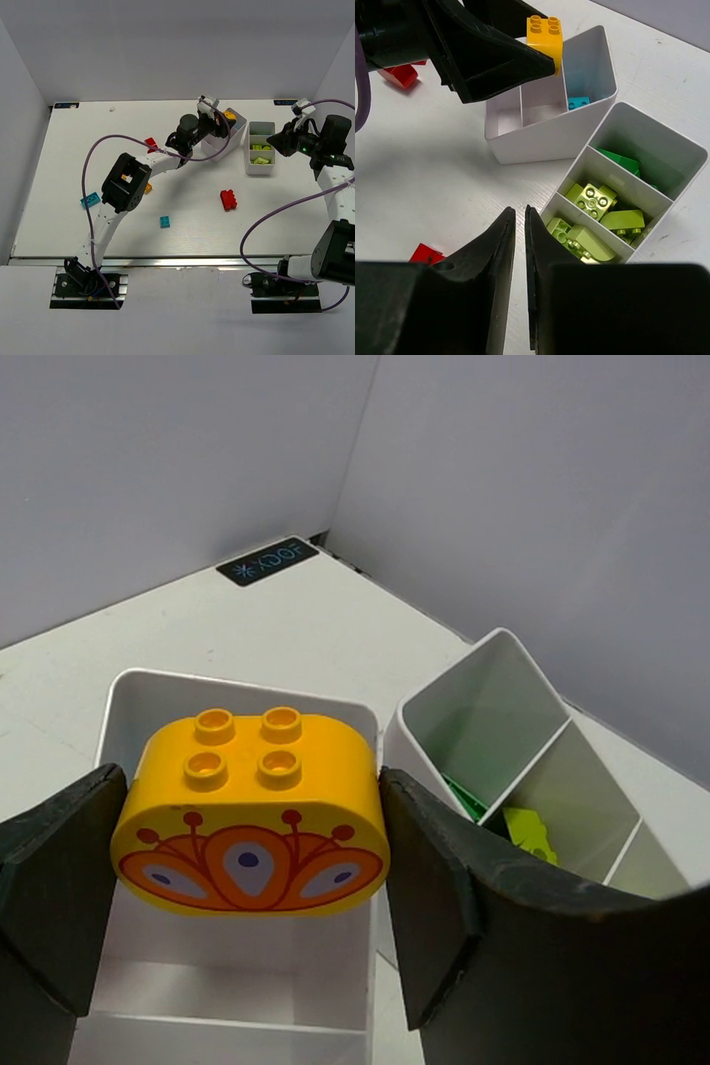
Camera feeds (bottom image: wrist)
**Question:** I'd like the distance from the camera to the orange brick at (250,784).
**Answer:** 12.3 cm

